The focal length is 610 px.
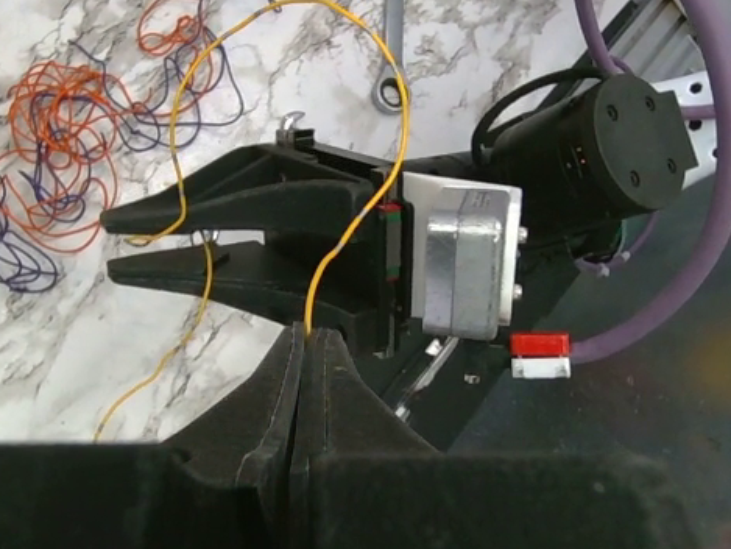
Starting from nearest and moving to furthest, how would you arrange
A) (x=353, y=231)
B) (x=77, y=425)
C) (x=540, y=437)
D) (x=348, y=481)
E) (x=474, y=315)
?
1. (x=348, y=481)
2. (x=474, y=315)
3. (x=353, y=231)
4. (x=77, y=425)
5. (x=540, y=437)

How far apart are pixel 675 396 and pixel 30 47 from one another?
699 mm

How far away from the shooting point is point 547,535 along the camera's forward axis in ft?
0.10

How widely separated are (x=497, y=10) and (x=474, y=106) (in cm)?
11.4

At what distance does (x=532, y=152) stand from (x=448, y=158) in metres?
0.05

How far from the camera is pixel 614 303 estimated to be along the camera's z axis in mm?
647

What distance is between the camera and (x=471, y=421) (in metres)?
0.57

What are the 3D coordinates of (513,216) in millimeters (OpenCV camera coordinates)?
(46, -18, 192)

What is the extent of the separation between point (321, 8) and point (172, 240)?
0.26 metres

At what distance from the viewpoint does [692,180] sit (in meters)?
0.31

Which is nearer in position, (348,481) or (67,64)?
(348,481)

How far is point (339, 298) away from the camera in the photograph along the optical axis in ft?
0.80

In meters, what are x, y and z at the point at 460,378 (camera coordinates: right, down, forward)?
(0.087, 0.095, 0.567)

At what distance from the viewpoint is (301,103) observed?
53.5 cm

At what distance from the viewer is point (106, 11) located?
0.48 m

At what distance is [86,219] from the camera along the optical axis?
45.5 cm

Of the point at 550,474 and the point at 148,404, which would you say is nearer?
the point at 550,474

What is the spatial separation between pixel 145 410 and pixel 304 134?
0.896ft

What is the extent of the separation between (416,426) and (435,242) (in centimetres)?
38.4

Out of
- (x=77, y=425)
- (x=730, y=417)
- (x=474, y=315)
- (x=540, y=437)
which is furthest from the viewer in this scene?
(x=730, y=417)

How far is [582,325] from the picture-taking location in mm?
628

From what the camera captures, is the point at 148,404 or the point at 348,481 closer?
the point at 348,481

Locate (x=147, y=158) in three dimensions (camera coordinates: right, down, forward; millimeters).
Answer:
(-174, -93, 477)
